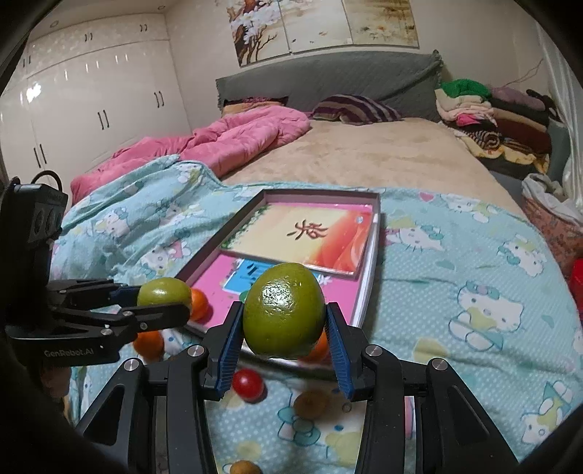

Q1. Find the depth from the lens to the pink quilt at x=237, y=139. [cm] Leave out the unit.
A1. 79.0

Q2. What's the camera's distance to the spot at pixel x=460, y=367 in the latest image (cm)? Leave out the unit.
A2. 13.2

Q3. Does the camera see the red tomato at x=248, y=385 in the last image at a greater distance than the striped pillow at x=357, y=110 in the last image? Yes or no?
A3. no

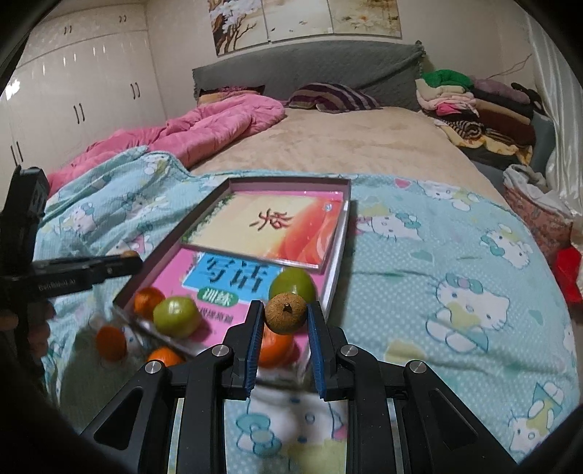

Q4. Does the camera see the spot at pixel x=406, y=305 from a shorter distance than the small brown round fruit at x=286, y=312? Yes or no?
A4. no

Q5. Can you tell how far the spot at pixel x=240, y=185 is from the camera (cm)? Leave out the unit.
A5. 39.9

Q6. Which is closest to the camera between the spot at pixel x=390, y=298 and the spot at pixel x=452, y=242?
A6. spot at pixel x=390, y=298

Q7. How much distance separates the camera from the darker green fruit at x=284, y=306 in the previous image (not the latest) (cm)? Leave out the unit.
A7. 10.0

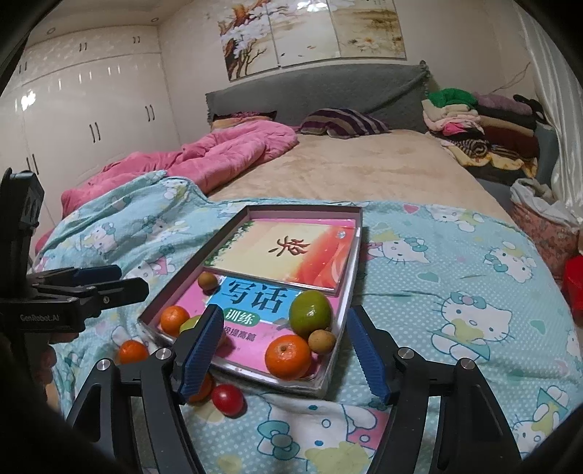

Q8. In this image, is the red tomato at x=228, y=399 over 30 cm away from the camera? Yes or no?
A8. no

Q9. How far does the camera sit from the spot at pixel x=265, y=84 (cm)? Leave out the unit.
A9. 169.6

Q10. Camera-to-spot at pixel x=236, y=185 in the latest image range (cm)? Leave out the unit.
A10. 69.4

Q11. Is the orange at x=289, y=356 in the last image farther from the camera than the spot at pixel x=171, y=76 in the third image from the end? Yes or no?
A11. no

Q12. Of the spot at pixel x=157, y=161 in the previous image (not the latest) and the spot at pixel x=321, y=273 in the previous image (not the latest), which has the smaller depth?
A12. spot at pixel x=321, y=273 in the previous image (not the latest)

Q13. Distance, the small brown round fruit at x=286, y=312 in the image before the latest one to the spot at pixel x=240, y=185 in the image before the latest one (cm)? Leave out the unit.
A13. 33.7

